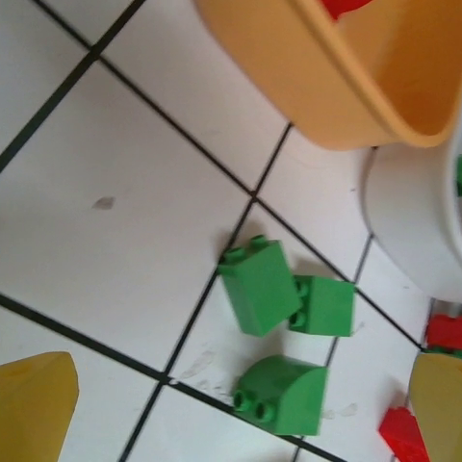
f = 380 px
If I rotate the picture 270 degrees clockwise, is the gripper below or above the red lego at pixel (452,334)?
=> below
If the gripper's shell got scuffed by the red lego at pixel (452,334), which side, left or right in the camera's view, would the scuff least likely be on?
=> left
